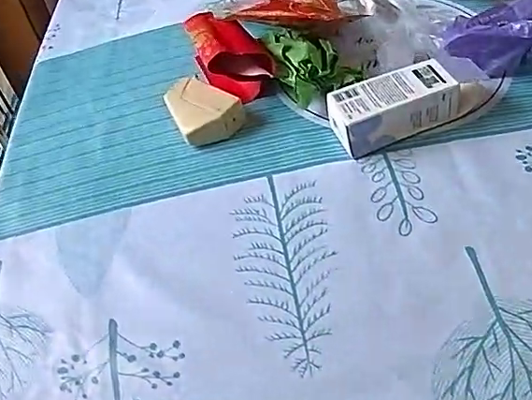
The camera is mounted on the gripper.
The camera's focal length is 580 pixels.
The red wrapper @ 233,55 doesn't move. Which way, right or left, does the purple bag @ 523,25 need to travel in the image to reach it? Return JSON. -> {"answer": "left"}
Please say whether the tan box @ 205,111 appears left or right of the white barcoded carton @ 392,105 in the photo. Return JSON. -> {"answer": "left"}
Is the white barcoded carton @ 392,105 too wide to fit between the fingers when they open to 4 inches? Return JSON. -> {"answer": false}
From the purple bag @ 523,25, is the tan box @ 205,111 down or up in the frame? Return JSON. -> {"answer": "down"}
On the screen, to get to the white barcoded carton @ 392,105, which vertical direction does the purple bag @ 523,25 need to take? Return JSON. -> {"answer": "down"}
